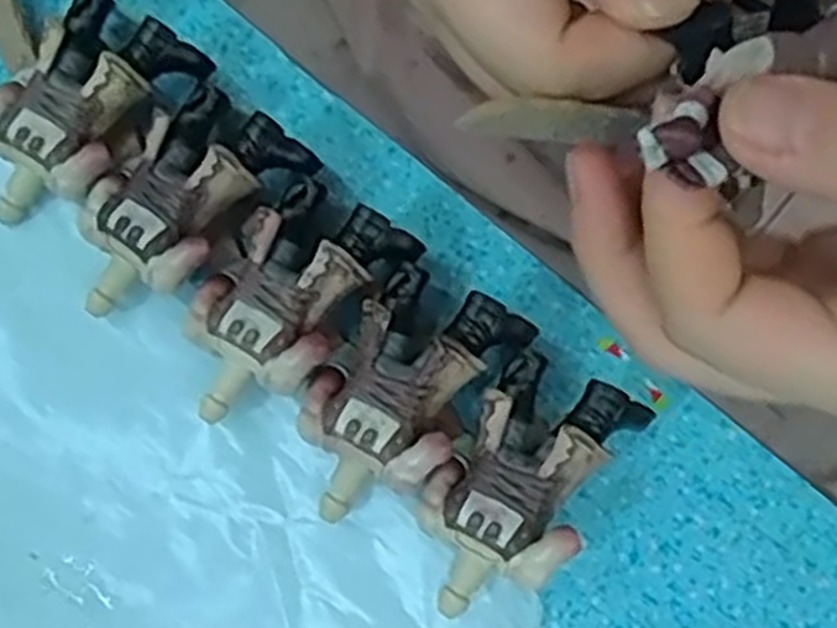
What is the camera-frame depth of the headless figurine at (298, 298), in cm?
22.1
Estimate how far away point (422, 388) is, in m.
0.206
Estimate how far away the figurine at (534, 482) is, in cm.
21.2
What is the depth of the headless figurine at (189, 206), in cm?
22.5
